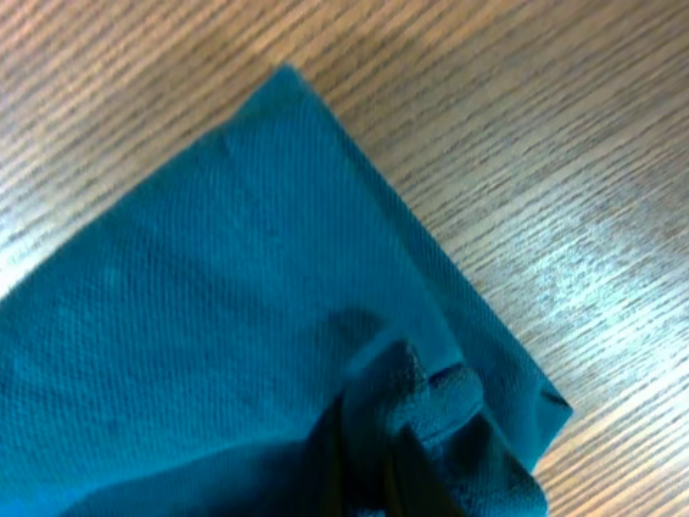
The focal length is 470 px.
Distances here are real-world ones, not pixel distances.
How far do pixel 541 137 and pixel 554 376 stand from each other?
72 millimetres

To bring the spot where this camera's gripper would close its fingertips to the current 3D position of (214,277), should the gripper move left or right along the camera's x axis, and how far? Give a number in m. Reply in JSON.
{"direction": "left", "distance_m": 0.027}

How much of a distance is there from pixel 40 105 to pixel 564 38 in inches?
4.74

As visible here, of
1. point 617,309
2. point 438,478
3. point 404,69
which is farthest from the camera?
point 617,309

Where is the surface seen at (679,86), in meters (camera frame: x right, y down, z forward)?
(0.087, -0.045, 0.115)

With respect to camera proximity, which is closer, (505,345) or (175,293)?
(175,293)

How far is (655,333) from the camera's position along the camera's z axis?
0.137 m

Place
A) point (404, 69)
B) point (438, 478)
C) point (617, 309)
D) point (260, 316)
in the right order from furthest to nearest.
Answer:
point (617, 309), point (404, 69), point (260, 316), point (438, 478)

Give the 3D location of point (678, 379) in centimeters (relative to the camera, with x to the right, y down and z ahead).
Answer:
(10.8, 3.9, 14.3)

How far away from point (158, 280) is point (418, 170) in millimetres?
66

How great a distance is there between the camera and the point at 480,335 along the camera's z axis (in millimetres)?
124

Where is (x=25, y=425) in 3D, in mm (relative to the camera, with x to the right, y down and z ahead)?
(-55, 29, 82)

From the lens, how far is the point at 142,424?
87mm

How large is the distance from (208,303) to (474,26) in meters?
0.085

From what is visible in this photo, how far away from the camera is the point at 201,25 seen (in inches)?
3.98

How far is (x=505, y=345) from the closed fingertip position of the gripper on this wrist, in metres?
0.053

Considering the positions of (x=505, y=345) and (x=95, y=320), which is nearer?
(x=95, y=320)

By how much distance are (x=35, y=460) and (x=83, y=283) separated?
0.034 m

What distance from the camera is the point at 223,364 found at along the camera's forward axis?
8.5cm

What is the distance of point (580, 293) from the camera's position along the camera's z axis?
0.427 feet

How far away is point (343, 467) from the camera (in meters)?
0.073

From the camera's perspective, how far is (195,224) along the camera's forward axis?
0.078 metres

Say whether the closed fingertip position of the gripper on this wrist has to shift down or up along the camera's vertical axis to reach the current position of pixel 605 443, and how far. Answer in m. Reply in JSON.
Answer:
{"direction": "down", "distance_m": 0.026}

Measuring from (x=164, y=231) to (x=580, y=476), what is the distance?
0.152 m

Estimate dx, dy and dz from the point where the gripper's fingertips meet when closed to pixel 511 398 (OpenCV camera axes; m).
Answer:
(0.041, 0.004, 0.031)

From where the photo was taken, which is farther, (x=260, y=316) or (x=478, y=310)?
(x=478, y=310)

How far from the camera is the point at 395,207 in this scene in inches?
4.45
